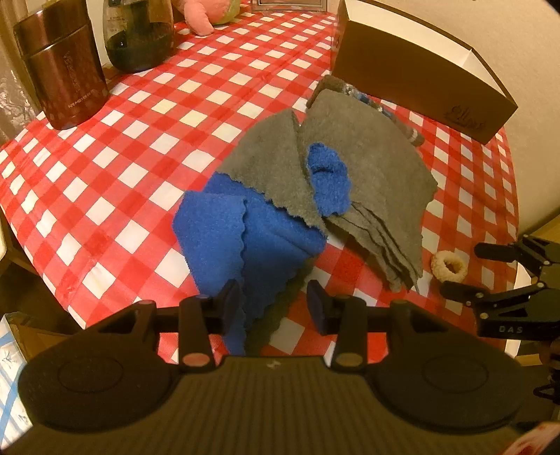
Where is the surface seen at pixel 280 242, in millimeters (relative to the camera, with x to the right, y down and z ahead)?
(6, 17, 215)

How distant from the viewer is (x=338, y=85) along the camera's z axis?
0.248 m

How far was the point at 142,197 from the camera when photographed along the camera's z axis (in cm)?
24.4

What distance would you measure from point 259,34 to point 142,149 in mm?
362

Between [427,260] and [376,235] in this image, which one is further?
[427,260]

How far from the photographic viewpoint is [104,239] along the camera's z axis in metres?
0.217

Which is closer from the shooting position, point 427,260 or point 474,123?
point 427,260

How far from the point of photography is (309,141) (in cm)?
23.4

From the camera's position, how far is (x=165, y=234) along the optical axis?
229 millimetres

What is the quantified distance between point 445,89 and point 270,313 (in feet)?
1.345

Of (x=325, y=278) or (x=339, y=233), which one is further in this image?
(x=339, y=233)

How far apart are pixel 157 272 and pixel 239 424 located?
7.72 inches

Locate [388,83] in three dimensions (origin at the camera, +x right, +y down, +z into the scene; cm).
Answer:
(18.1, -21.7, 33.8)

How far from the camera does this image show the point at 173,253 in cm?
22.2

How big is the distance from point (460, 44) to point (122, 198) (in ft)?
2.378

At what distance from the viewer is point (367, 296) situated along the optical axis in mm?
224

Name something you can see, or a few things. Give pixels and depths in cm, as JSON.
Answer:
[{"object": "blue cloth", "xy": [244, 234], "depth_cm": 21.4}, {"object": "small blue fuzzy sock", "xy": [329, 182], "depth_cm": 19.6}]

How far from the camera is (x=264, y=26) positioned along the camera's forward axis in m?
0.454
